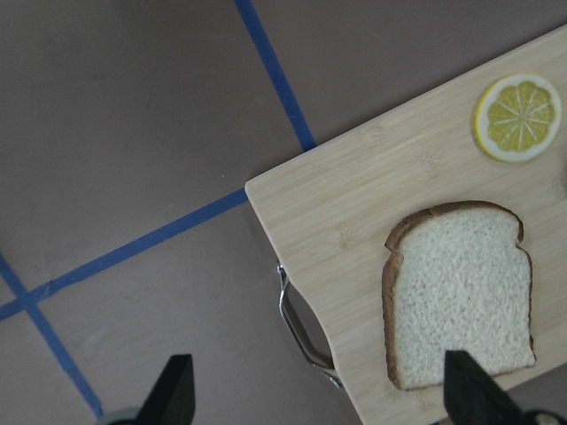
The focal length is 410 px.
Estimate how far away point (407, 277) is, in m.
0.288
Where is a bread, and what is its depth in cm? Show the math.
Position in the image: (457, 270)
Opposite edges: (383, 299), (530, 289)
Span in the image = sqrt((530 - 383)**2 + (299 - 289)**2) = 147 px
Real span ~ 10.5 cm
Distance from the camera = focal length * real span / span in the image = 410 * 10.5 / 147 = 29.3 cm
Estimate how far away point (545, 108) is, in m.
0.273
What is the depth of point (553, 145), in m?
0.282
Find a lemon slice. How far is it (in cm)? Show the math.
Position in the image: (518, 111)
Opposite edges: (518, 74), (518, 161)
Span in the image = 161 - 74 = 87 px
Real span ~ 5.7 cm
Distance from the camera = focal length * real span / span in the image = 410 * 5.7 / 87 = 26.9 cm
